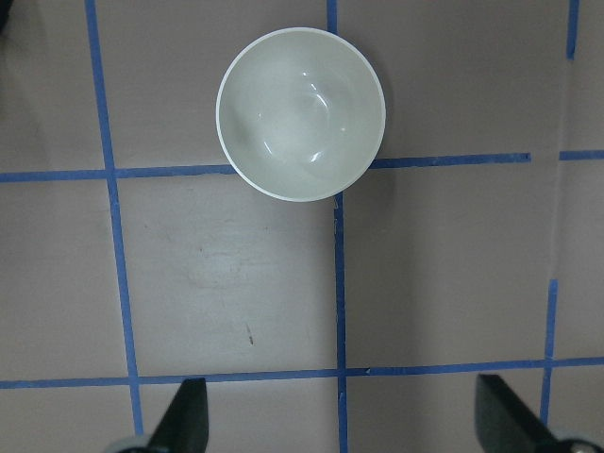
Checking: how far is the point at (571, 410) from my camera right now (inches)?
Roughly 21 in from the viewpoint.

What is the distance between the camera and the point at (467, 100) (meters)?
0.46 m.

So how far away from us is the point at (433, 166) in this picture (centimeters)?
Its depth is about 47 cm.

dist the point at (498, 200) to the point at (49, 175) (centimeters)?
approx 48 cm

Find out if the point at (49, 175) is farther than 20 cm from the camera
Yes

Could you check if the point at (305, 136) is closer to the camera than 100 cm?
Yes

